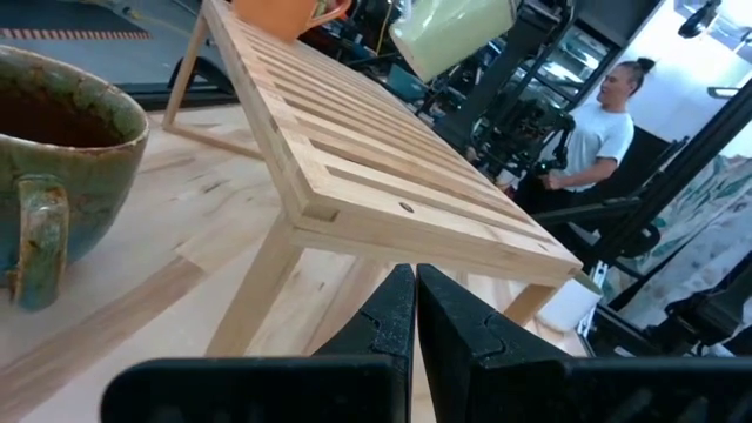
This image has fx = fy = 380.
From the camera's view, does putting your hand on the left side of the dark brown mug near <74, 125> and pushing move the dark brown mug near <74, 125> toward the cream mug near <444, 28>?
Yes

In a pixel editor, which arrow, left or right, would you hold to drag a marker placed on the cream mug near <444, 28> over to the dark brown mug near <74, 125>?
Left

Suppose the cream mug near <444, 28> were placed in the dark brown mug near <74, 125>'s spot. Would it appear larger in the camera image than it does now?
Yes

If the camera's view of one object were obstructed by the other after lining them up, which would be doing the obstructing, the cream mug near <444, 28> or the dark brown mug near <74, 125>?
The dark brown mug

